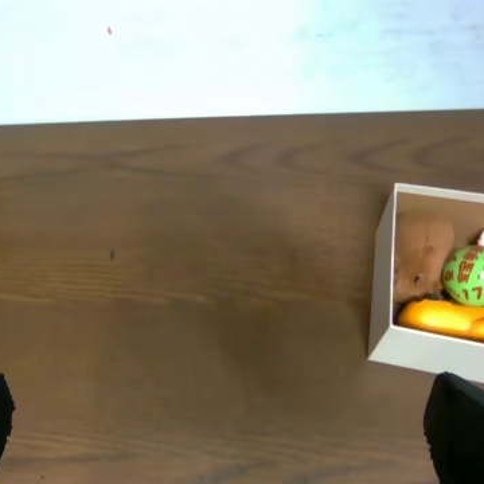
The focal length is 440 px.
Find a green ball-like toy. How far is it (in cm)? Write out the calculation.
Pixel: (477, 269)
Edge pixels: (478, 246), (478, 305)
Size in pixels = 305 − 246 = 59 px
True size ≈ 6.1 cm
Depth = focal length × true size / size in pixels = 440 × 6.1 / 59 = 45.5 cm
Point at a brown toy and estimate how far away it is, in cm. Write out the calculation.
Pixel: (424, 229)
Edge pixels: (424, 213), (424, 295)
Size in pixels = 295 − 213 = 82 px
True size ≈ 9.4 cm
Depth = focal length × true size / size in pixels = 440 × 9.4 / 82 = 50.4 cm
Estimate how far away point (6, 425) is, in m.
0.099
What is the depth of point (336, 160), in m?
0.674
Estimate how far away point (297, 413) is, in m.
0.482
